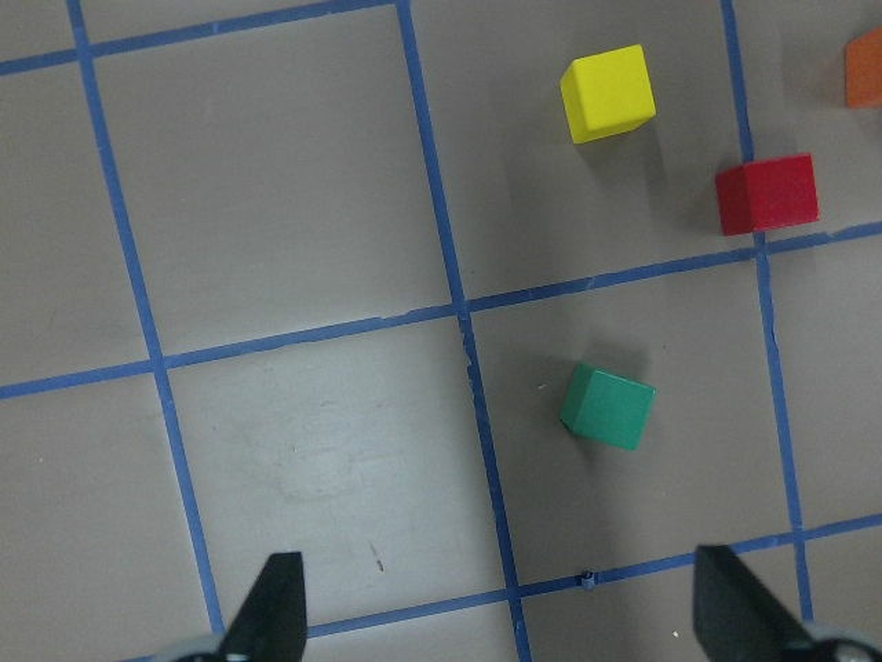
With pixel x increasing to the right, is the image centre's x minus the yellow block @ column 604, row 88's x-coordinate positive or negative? Negative
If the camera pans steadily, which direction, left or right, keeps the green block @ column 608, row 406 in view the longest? Right
